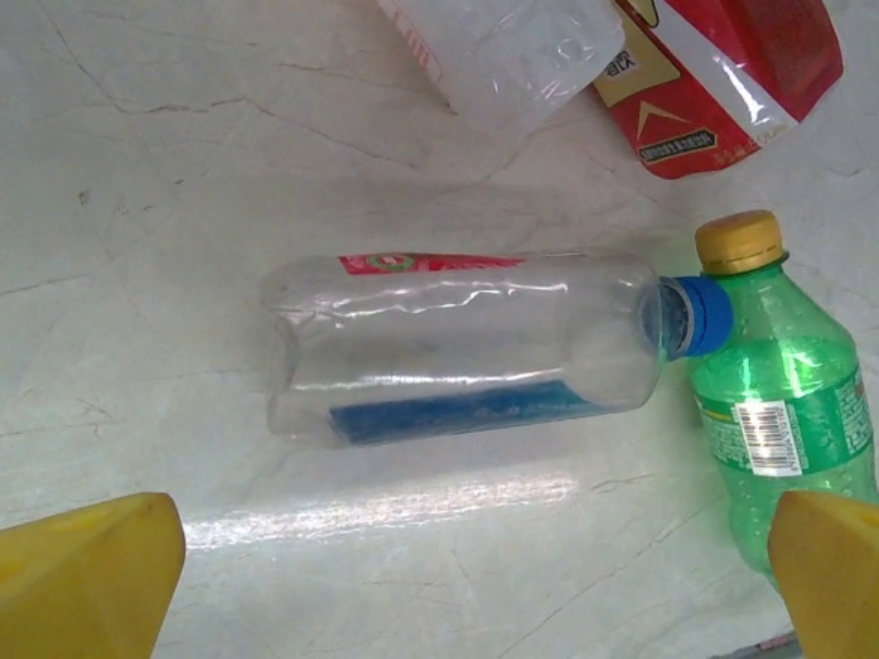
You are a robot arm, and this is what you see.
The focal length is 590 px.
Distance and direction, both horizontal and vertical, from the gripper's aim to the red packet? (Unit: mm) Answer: Right by 75 millimetres; up by 64 millimetres.
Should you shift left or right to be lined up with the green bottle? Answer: Right.
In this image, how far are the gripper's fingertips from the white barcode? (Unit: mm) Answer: 166 millimetres.
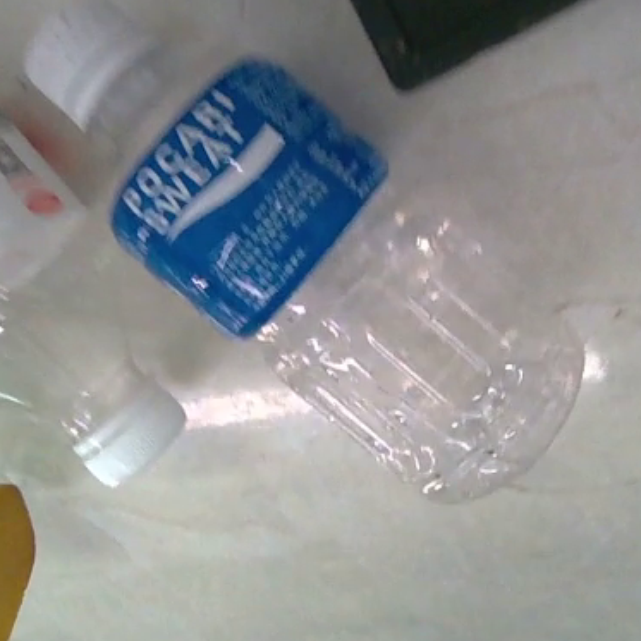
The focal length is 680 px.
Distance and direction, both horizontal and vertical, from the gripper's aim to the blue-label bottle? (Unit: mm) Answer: Left by 12 millimetres; up by 2 millimetres.
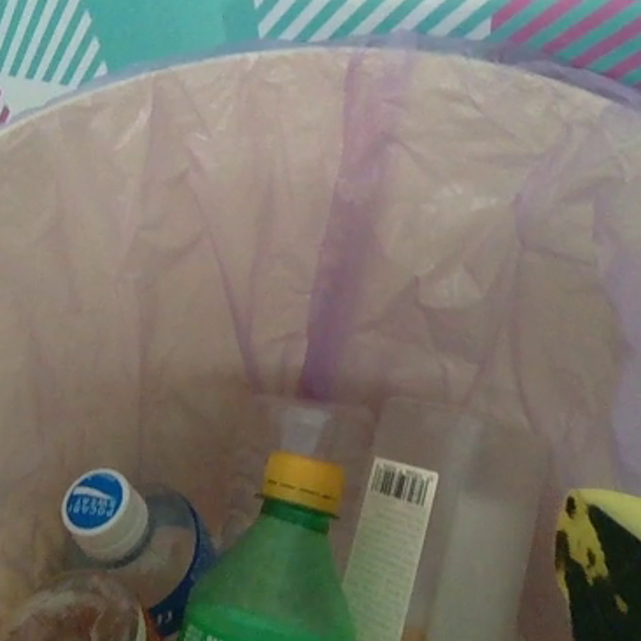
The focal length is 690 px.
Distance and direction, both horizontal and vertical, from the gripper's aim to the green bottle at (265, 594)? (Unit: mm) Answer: Right by 7 millimetres; down by 131 millimetres.
